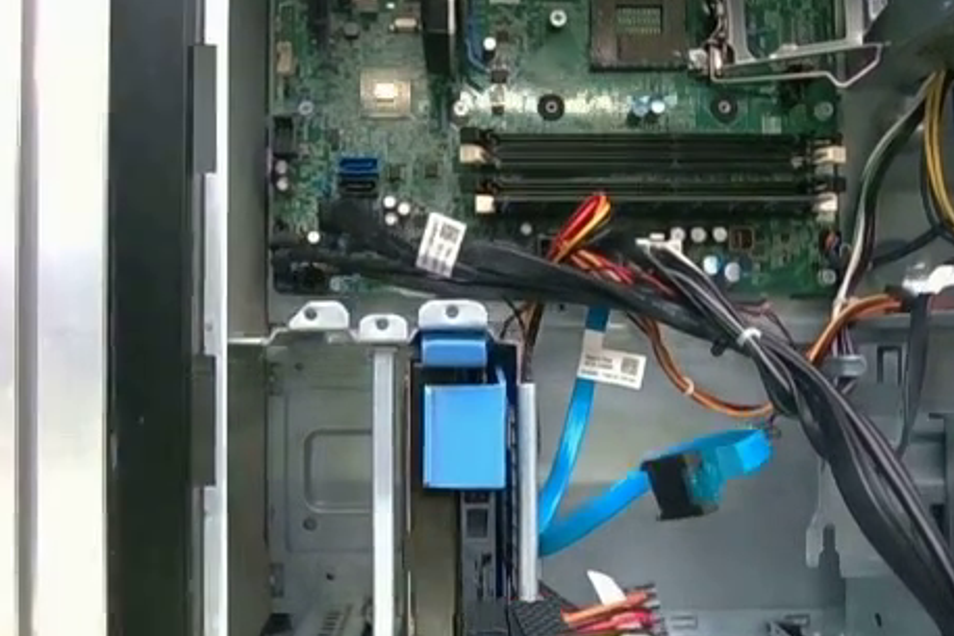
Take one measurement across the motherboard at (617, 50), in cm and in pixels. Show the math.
Physical size: about 22.6 cm
Opposite edges: (271, 44), (811, 54)
Apparent size = sqrt((811 - 271)^2 + (54 - 44)^2) = 540 px
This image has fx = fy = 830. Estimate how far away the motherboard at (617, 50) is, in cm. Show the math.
Distance from the camera = focal length * physical size / apparent size = 830 * 22.6 / 540 = 34.7 cm
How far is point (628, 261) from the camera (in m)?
0.310
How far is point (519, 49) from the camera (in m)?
0.357
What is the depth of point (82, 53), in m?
0.375
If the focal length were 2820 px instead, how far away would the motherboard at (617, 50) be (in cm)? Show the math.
Distance from the camera = focal length * physical size / apparent size = 2820 * 22.6 / 540 = 118.0 cm
